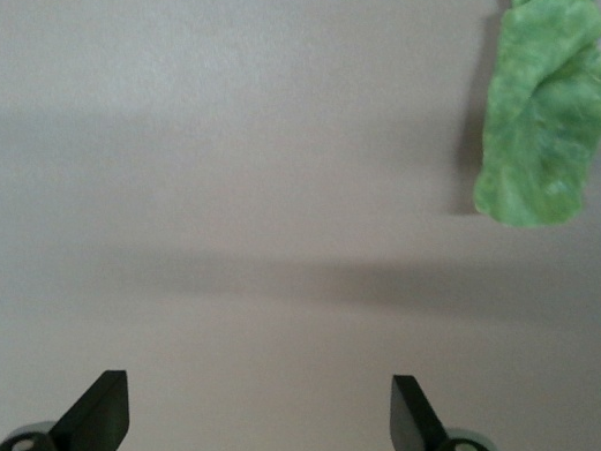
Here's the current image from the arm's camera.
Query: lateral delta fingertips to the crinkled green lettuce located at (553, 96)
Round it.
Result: Right 6 in
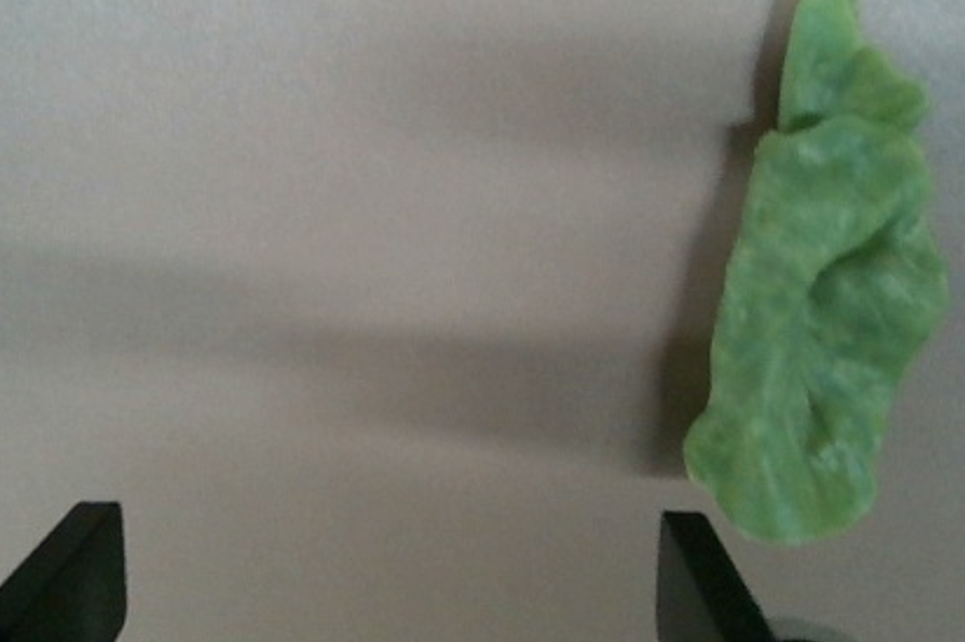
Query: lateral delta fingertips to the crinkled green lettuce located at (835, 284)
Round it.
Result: Right 5 in
